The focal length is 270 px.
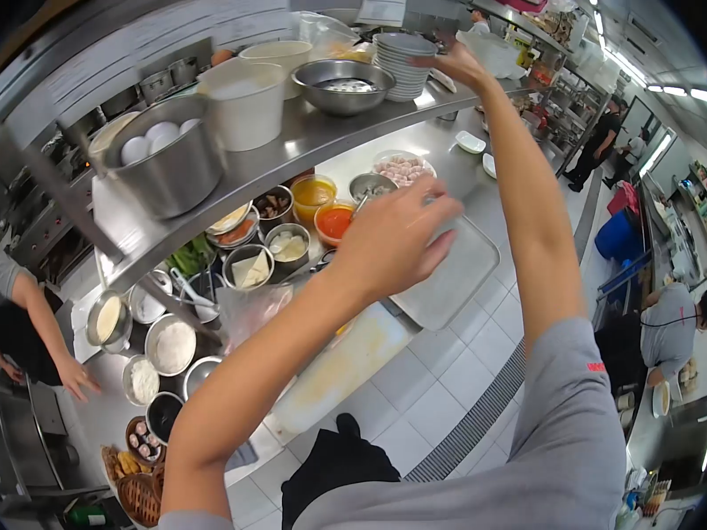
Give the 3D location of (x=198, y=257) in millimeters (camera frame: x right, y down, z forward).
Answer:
(-381, -23, 594)

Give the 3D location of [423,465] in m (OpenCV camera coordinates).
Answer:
(0.394, 1.081, 1.147)

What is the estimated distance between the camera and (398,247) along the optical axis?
21.7 centimetres

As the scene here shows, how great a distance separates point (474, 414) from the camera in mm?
1307

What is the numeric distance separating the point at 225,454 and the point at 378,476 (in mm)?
572

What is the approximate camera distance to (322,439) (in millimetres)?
761

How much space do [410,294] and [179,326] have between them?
24.78 inches

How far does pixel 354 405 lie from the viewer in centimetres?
134.5

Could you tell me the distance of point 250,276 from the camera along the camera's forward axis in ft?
2.11

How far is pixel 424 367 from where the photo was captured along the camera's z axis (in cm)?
148.2

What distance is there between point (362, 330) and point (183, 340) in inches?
18.91

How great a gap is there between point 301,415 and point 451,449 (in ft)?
3.81

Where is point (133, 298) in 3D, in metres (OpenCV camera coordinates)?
(-0.616, 0.083, 0.573)

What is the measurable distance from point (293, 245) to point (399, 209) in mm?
575

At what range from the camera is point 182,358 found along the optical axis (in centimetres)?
56.9

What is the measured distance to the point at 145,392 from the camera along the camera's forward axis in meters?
0.48

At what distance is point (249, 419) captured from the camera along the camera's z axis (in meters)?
0.22
